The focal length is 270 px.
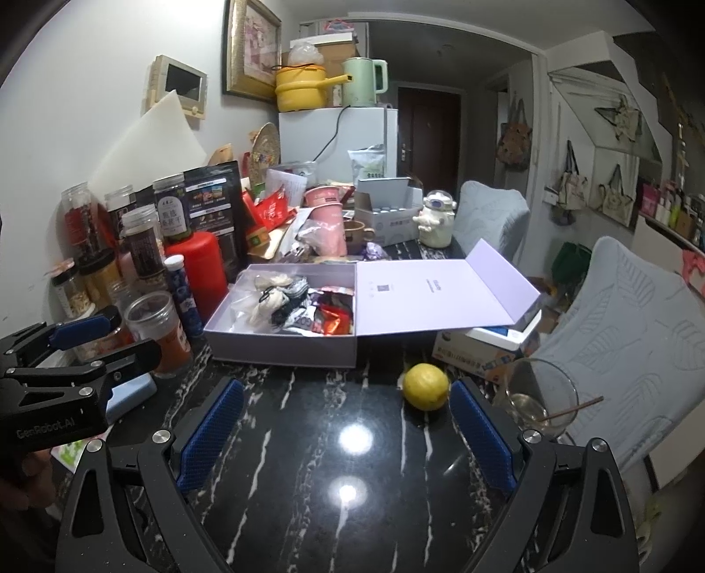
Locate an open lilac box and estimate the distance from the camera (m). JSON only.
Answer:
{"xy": [282, 348], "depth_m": 0.362}

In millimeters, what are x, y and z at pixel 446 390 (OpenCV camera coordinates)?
(115, 104, 287)

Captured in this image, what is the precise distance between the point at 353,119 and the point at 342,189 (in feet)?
1.26

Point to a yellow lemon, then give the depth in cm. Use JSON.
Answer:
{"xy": [425, 386], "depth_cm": 28.7}

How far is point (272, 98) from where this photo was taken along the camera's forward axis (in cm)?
93.2

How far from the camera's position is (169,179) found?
1.110ft

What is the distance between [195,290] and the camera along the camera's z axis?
41.6 centimetres

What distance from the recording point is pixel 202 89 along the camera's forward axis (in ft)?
1.69

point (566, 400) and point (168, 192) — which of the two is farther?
point (168, 192)

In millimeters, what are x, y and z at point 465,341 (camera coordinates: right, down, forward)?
(162, 55, 341)

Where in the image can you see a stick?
(580, 406)

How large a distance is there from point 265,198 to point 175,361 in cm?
54.9

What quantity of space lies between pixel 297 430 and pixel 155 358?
0.680ft

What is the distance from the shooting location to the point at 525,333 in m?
0.31

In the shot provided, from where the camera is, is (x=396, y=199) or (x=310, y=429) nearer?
(x=310, y=429)

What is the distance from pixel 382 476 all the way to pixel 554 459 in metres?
0.23

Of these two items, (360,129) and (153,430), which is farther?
(360,129)

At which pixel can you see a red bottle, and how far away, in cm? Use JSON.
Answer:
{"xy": [198, 269], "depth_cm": 40.7}

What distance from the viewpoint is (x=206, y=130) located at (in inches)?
24.93

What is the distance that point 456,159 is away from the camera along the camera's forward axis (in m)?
3.31

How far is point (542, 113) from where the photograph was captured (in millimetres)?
1183
